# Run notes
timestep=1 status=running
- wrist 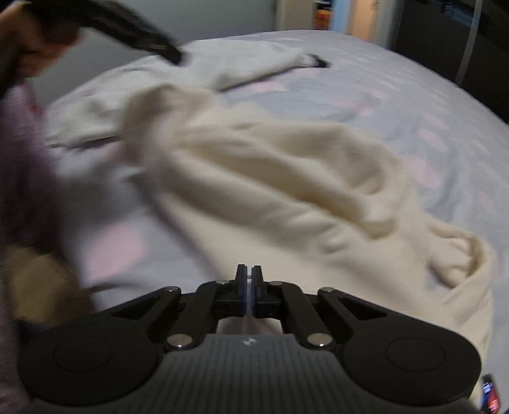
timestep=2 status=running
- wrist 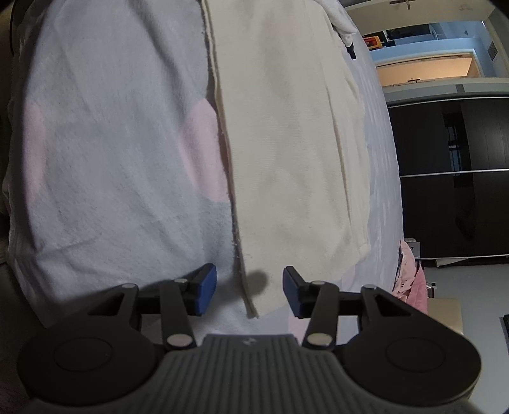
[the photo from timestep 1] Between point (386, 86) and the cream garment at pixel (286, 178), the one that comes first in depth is the cream garment at pixel (286, 178).
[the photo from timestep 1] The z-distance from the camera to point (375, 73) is 60.2 cm.
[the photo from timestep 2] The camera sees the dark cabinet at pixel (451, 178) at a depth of 179.9 cm.
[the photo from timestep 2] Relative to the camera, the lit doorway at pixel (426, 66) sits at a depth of 242.9 cm.
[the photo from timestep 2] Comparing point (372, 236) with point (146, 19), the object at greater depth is point (372, 236).
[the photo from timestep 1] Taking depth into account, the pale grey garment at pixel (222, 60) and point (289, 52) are 19.9 cm apart.
